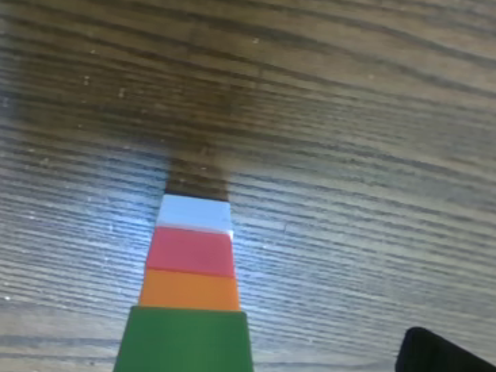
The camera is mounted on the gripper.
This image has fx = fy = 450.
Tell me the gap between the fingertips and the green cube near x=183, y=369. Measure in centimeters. Around 1.0 cm to the green cube near x=183, y=369.
